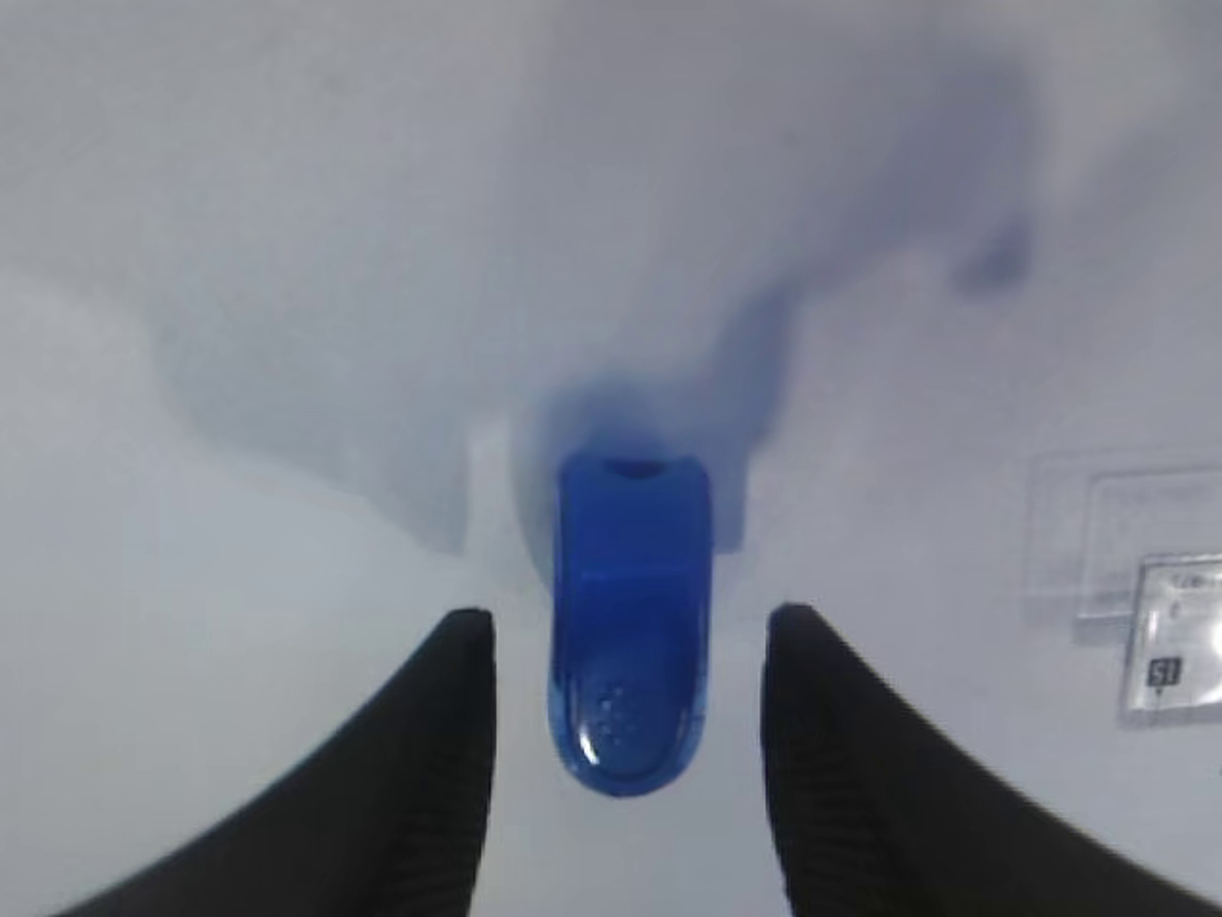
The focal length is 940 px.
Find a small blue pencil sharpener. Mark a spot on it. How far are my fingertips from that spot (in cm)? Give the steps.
Where the fingertips would meet: at (629, 674), depth ≈ 12.0 cm
Small blue pencil sharpener: at (634, 520), depth ≈ 11.3 cm
Forward = object depth - fingertip depth = 11.3 - 12.0 = -0.7 cm
Right of the fingertips ≈ 0.0 cm
Down from the fingertips ≈ -2.0 cm
Total distance = √(forward² + right² + down²) = √((-0.7)² + 0.0² + (-2.0)²) = 2.1 cm
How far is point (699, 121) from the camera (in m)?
0.119
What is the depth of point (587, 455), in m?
0.136
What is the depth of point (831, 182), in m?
0.122
